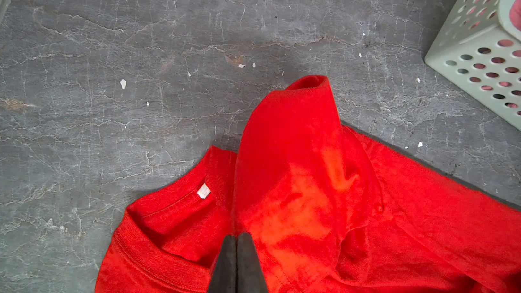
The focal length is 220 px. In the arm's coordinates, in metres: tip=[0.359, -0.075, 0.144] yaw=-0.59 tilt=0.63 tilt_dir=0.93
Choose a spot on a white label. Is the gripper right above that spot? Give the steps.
White label: at (203, 191)
Going straight down, the gripper lands at: (231, 204)
Error right in the image ≈ -0.028 m
Error up in the image ≈ 0.011 m
Image right, in the arm's axes = (cos(yaw), sin(yaw)) = (cos(-0.59), sin(-0.59)) = (0.831, -0.556)
Image up, in the arm's axes = (-sin(yaw), cos(yaw)) = (0.556, 0.831)
Move = error right × image right + error up × image up = -0.028 × (0.831, -0.556) + 0.011 × (0.556, 0.831) = (-0.017, 0.025) m
Target = tip + move = (0.359, -0.075) + (-0.017, 0.025) = (0.342, -0.050) m
Length of the move = √((-0.017)² + 0.025²) = 0.030 m
Lined up (within 0.02 m)? 0.030 ≥ 0.02, so no
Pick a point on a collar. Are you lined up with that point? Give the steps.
Collar: at (160, 260)
Going straight down, the gripper lands at: (231, 204)
Error right in the image ≈ -0.067 m
Error up in the image ≈ -0.049 m
Image right, in the arm's axes = (cos(yaw), sin(yaw)) = (cos(-0.59), sin(-0.59)) = (0.831, -0.556)
Image up, in the arm's axes = (-sin(yaw), cos(yaw)) = (0.556, 0.831)
Move = error right × image right + error up × image up = -0.067 × (0.831, -0.556) + (-0.049) × (0.556, 0.831) = (-0.083, -0.003) m
Target = tip + move = (0.359, -0.075) + (-0.083, -0.003) = (0.276, -0.078) m
Length of the move = √((-0.083)² + (-0.003)²) = 0.083 m
Lined up (within 0.02 m)? 0.083 ≥ 0.02, so no
